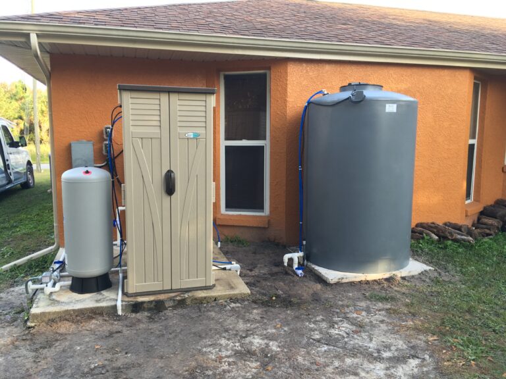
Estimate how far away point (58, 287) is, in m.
3.763
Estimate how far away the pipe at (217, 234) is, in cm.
520.0
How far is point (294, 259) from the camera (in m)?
4.801
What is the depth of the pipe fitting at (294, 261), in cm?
486.1
